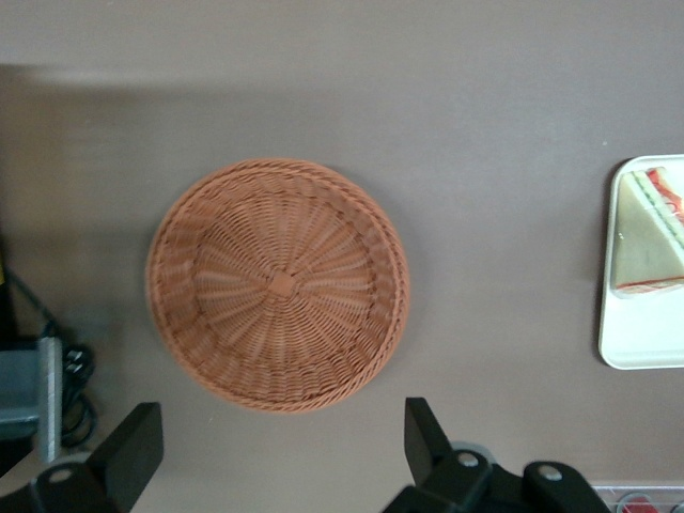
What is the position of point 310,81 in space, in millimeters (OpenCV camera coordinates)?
(-39, -206, 471)

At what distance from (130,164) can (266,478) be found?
447 millimetres

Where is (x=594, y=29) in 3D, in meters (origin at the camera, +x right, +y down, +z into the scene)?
(0.279, -0.260, 0.461)

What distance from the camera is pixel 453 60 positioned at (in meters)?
0.467

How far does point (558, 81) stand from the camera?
1.547 feet

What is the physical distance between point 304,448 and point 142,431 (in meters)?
0.477

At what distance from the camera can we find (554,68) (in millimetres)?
469

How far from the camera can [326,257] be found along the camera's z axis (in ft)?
1.628

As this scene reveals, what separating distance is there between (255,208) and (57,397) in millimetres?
310

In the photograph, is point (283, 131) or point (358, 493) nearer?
point (283, 131)

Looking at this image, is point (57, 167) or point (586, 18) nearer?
point (586, 18)

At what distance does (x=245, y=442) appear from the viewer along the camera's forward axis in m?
0.559

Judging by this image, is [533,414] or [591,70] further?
[533,414]

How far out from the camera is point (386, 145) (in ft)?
1.590

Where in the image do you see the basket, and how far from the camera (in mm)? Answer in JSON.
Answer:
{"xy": [278, 283], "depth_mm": 504}

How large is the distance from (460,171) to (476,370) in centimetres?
25.5

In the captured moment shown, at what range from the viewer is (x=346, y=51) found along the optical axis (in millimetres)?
465

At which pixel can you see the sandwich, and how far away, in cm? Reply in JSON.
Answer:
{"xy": [650, 230], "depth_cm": 49.1}

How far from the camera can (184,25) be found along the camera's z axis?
46.1 cm

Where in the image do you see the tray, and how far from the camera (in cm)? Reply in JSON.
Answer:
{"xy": [640, 344], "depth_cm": 52.9}
